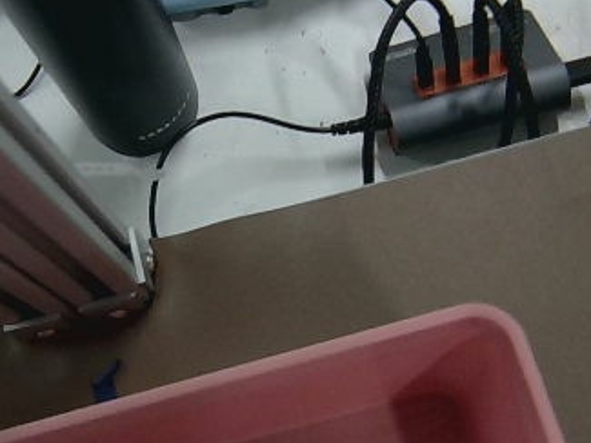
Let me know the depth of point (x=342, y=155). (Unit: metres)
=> It's roughly 0.499 metres from the lens.
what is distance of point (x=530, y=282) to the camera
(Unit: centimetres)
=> Its depth is about 35.8 centimetres.
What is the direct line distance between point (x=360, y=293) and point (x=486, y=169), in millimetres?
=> Around 77 millimetres, point to point.
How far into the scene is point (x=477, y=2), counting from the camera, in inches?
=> Roughly 16.9 inches from the viewpoint.
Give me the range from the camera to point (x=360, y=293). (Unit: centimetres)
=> The depth is 36.2 centimetres.
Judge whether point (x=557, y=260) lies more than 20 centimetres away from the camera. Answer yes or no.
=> yes
